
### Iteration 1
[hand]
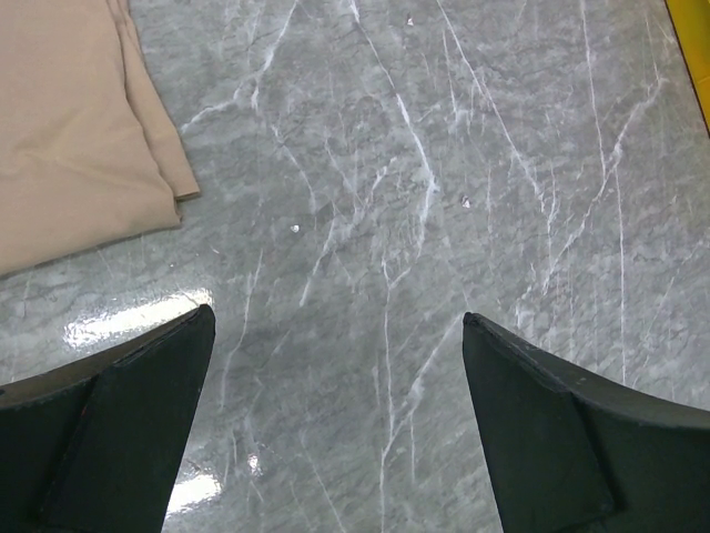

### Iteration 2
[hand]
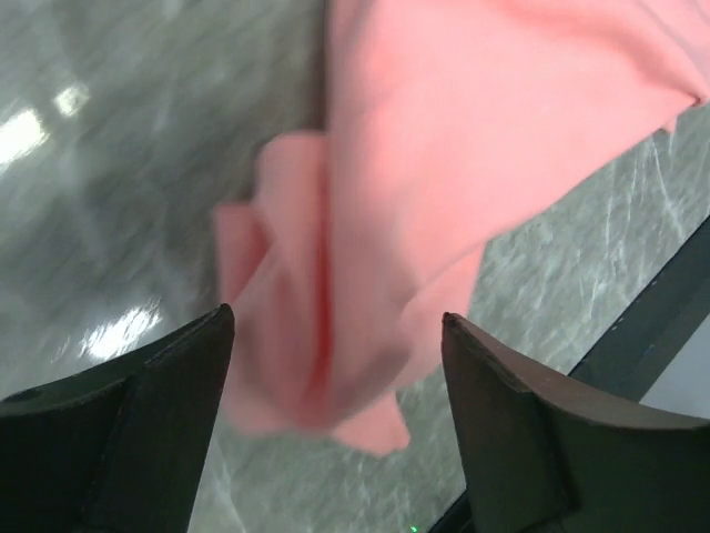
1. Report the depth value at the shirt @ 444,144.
17 cm.
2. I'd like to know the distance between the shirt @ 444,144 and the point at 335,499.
Looks like 23 cm.
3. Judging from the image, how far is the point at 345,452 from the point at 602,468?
Around 24 cm, point to point.
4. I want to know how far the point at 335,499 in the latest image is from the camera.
It's 28 cm away.
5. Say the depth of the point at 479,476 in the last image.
Approximately 11 cm.
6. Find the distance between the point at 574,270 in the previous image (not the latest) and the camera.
47 cm, roughly.
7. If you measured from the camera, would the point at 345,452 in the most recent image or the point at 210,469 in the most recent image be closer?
It looks like the point at 210,469 in the most recent image is nearer.
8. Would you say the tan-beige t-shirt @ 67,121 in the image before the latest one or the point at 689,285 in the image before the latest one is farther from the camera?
the point at 689,285 in the image before the latest one
